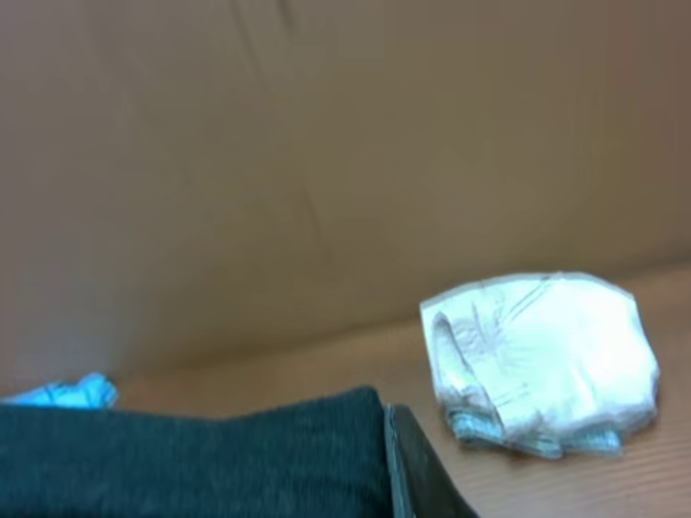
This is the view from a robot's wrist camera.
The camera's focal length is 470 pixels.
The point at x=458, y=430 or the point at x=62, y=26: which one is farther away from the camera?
the point at x=458, y=430
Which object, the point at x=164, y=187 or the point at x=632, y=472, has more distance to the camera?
the point at x=164, y=187
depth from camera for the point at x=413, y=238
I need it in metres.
0.702 m
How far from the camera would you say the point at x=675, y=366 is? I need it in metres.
0.596 m
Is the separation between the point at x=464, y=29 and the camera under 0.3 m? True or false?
false
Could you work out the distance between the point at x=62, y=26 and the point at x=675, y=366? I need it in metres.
0.834 m
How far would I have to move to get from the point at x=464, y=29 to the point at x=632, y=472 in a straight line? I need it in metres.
0.542 m
